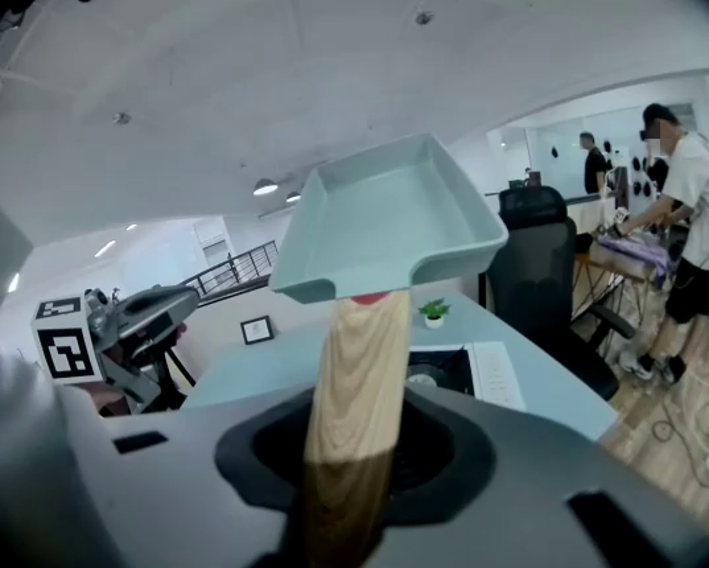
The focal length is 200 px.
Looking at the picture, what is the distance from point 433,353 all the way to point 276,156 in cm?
542.3

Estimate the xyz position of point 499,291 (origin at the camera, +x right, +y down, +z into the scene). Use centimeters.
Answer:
(64.8, 3.6, 77.3)

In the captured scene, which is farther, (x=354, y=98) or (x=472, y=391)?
(x=354, y=98)

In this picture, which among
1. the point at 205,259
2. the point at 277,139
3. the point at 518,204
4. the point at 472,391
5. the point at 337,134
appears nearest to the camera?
the point at 472,391

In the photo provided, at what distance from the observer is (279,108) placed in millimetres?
2683

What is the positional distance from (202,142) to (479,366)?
4.67 meters

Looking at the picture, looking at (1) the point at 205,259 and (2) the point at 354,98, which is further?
(1) the point at 205,259

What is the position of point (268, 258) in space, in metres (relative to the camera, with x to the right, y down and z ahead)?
(-3.114, -0.922, 6.902)

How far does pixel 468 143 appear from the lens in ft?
10.98

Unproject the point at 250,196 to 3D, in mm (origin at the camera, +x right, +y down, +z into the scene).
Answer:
(-3472, -2890, 5880)

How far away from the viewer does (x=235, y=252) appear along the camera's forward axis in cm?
524.6

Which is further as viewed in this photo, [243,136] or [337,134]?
[337,134]

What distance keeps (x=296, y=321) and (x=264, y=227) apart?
24.369ft

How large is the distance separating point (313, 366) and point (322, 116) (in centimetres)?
454.4

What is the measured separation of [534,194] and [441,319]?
685 millimetres

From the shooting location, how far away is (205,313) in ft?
2.88

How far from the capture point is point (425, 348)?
53.4cm

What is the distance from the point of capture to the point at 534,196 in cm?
63.0

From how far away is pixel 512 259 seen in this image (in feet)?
2.44

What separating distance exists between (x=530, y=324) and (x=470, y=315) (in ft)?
1.41

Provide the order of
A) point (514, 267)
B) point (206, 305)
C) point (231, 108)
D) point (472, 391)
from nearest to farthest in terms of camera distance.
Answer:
1. point (472, 391)
2. point (514, 267)
3. point (206, 305)
4. point (231, 108)

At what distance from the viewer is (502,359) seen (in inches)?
14.10

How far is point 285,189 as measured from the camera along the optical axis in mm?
6372
